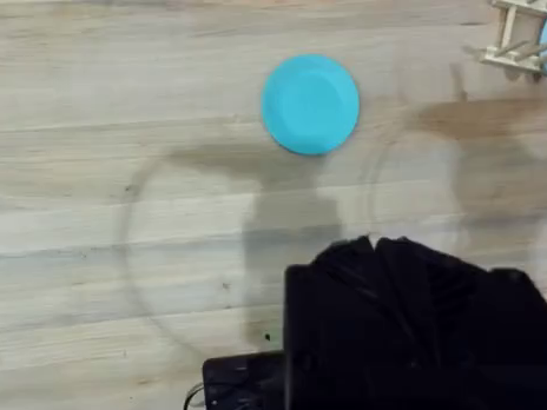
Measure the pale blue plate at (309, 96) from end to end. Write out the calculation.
Real size ≈ 11.6 cm
Endpoints: (310, 54), (310, 154)
Size in the image = 154 − 54 = 100 px
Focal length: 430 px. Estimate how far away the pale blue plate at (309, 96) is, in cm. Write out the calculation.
Distance from the camera = focal length × real size / size in the image = 430 × 11.6 / 100 = 49.9 cm
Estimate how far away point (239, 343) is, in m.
0.528
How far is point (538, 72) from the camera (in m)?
0.525
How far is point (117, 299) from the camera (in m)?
0.512
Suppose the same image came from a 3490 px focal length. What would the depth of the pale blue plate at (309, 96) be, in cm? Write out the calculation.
Distance from the camera = focal length × real size / size in the image = 3490 × 11.6 / 100 = 404.8 cm
